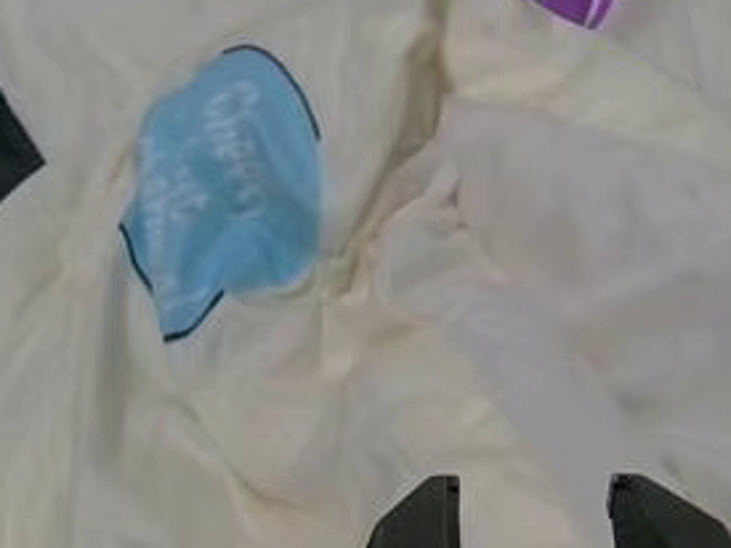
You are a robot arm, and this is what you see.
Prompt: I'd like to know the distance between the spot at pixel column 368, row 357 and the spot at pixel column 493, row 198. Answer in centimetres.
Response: approximately 3.9 cm

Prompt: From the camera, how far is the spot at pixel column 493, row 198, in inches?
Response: approximately 7.8 in

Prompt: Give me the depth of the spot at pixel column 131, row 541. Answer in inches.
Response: approximately 6.8 in

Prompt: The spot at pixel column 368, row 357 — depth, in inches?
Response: approximately 7.3 in

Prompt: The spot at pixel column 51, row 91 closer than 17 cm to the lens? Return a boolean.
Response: false

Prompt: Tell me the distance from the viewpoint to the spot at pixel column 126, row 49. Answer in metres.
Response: approximately 0.282 m

